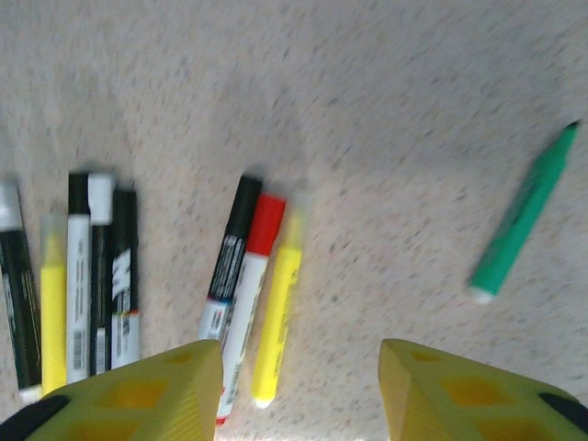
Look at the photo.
**Question:** Were the green pen seen at (492, 268) moved across to the gripper's other side, would it appear left of the gripper in the image?
A) no
B) yes
**Answer:** B) yes

**Question:** Where should a text box go to avoid covering the yellow pen seen at (53, 224), left or right?
A) left
B) right
**Answer:** B) right

**Question:** To approach the green pen seen at (492, 268) from the side facing the yellow pen seen at (53, 224), do I come in from the left or right, in the camera view?
A) left
B) right
**Answer:** A) left

